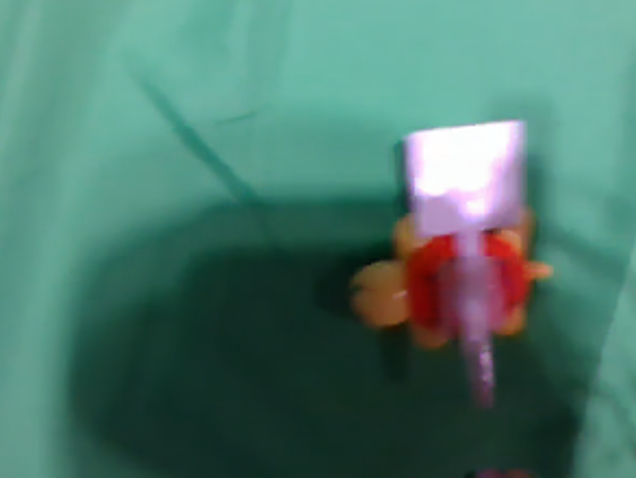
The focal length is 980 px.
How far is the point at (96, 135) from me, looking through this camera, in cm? 39.8
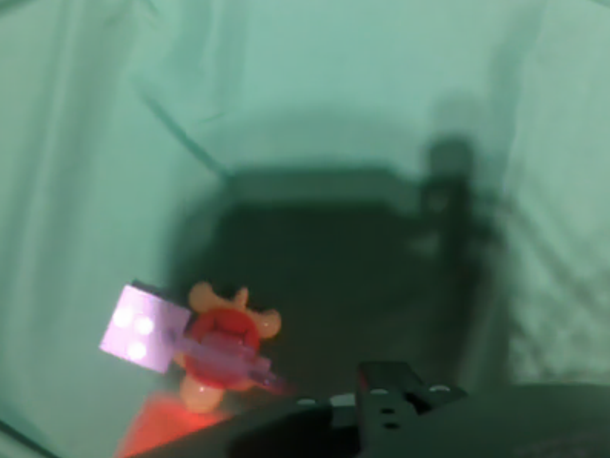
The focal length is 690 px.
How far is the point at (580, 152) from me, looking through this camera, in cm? 41.5
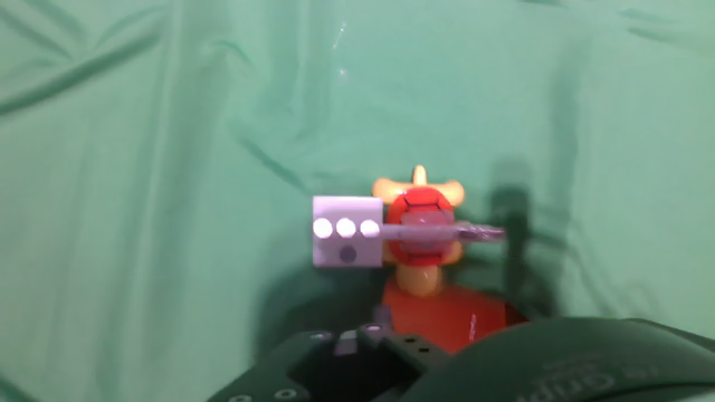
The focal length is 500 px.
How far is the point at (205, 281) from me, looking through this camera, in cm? 32.7
